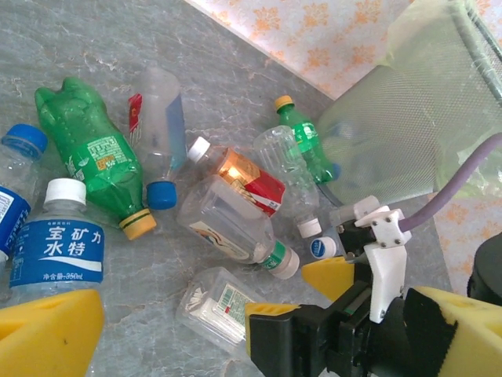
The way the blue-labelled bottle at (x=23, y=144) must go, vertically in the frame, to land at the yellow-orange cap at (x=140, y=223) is down.
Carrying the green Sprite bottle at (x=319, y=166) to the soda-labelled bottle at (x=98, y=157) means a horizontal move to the left in the frame.
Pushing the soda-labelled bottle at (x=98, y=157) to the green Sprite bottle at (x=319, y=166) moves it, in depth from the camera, farther
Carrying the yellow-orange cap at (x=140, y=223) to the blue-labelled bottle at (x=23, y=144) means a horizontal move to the left in the frame.
